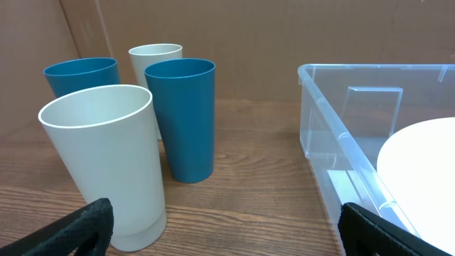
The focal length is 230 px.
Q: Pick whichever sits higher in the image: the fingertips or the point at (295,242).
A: The fingertips
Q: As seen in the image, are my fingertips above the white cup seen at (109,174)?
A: No
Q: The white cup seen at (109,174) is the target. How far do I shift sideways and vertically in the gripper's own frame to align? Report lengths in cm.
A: Left 9.9 centimeters; down 4.7 centimeters
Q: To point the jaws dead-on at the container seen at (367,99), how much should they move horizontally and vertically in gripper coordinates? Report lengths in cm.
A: Right 24.2 centimeters; down 5.9 centimeters
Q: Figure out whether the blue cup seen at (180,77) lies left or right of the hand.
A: Left
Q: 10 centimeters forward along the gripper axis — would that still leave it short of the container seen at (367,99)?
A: Yes
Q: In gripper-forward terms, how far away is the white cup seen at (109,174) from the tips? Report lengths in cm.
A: 8.5 centimeters
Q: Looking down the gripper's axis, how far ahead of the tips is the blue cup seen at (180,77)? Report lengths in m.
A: 0.183 meters
